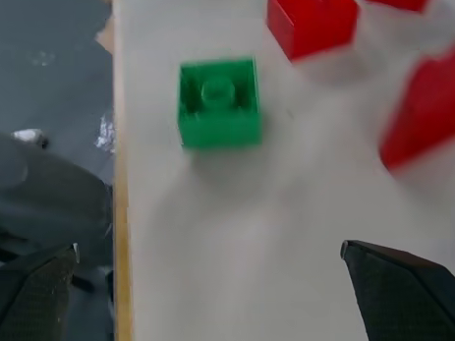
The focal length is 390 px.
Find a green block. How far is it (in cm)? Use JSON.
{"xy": [217, 102], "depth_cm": 16.2}
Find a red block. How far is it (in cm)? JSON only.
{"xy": [312, 21], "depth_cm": 18.1}
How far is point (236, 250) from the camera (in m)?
0.15
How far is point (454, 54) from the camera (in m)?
0.14
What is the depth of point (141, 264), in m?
0.16
